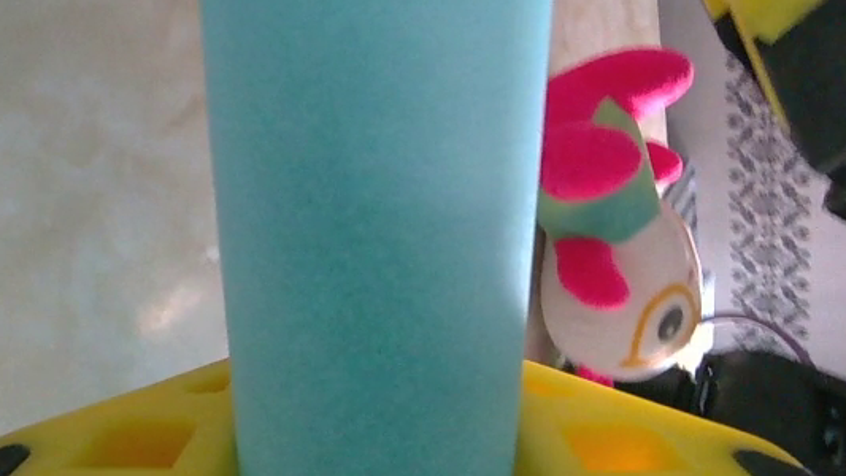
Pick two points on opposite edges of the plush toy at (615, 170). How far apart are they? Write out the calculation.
Real span ≈ 18.0 cm
Edge pixels: (611, 52), (624, 379)
Span in pixels = √((624 − 611)² + (379 − 52)²) = 327 px
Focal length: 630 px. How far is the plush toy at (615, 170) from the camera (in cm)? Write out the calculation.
Distance = focal length × real span / span in pixels = 630 × 18.0 / 327 = 34.7 cm
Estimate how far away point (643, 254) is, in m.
0.327
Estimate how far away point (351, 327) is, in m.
0.055
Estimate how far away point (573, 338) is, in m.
0.346
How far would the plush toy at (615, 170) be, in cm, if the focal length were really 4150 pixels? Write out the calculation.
Distance = focal length × real span / span in pixels = 4150 × 18.0 / 327 = 228.4 cm
